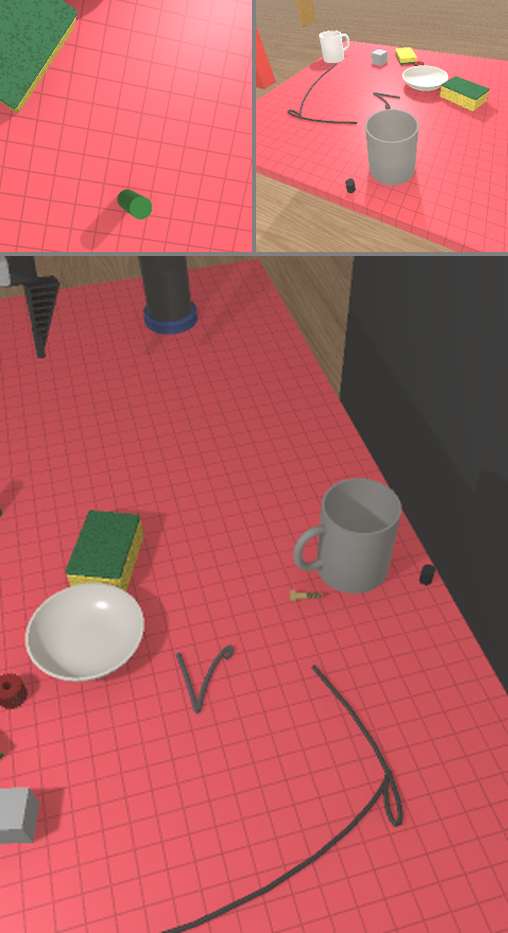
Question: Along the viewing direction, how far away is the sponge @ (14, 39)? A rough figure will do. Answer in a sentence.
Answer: In camera coordinates, the sponge @ (14, 39) has a depth of 271 millimetres.

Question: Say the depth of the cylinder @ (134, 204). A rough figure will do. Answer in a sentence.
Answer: Relative to the camera, the cylinder @ (134, 204) sits at a depth of 277 millimetres.

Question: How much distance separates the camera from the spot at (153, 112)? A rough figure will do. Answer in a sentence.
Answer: The distance between the camera and the spot at (153, 112) comes out to 338 millimetres.

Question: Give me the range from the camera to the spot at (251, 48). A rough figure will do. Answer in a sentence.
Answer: The camera depth at the spot at (251, 48) is 369 millimetres.

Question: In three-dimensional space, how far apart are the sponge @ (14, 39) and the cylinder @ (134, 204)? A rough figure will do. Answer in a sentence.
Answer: The actual distance between the sponge @ (14, 39) and the cylinder @ (134, 204) is close to 175 millimetres.

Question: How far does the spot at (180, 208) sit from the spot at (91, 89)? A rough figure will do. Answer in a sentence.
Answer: The spot at (91, 89) and the spot at (180, 208) sit about 156 millimetres from each other.

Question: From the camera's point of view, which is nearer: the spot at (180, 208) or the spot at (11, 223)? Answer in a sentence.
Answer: Between the spot at (180, 208) and the spot at (11, 223), the one closer to the camera is the spot at (11, 223).

